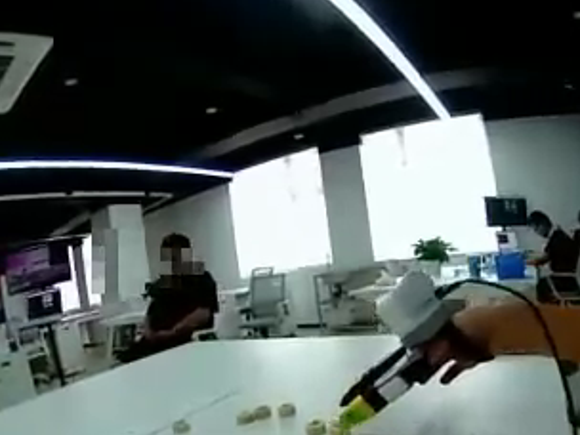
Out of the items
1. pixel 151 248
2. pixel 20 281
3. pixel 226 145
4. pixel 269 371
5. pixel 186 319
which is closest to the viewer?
pixel 269 371

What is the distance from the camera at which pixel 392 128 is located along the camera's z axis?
5033 millimetres

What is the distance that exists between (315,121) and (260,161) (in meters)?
1.490

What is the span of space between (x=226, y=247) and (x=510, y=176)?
4.159 metres

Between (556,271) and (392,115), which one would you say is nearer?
(556,271)

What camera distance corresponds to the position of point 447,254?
3231 mm

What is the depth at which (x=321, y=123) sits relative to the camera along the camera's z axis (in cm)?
484.1

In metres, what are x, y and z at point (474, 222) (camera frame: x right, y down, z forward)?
(2.123, -0.034, 4.400)

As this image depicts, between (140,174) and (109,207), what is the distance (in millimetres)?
992

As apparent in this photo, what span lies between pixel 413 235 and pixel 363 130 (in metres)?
1.543

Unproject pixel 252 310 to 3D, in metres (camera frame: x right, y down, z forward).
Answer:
(-0.435, 1.060, 4.578)

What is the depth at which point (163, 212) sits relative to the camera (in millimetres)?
7051

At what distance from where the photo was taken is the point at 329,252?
209.70 inches

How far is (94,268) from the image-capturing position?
19.959 ft

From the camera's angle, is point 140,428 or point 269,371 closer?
point 140,428

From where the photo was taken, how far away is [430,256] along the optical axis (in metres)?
3.257

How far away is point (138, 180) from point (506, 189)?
16.621ft

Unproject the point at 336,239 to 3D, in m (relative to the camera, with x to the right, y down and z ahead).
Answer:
(0.607, 0.284, 5.265)

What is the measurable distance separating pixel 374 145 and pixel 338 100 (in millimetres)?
890

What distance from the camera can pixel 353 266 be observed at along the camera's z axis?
510.7cm

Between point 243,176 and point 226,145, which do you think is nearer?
point 226,145

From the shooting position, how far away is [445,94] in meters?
4.276

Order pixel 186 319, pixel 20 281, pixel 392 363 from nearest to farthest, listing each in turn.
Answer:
pixel 392 363 < pixel 186 319 < pixel 20 281
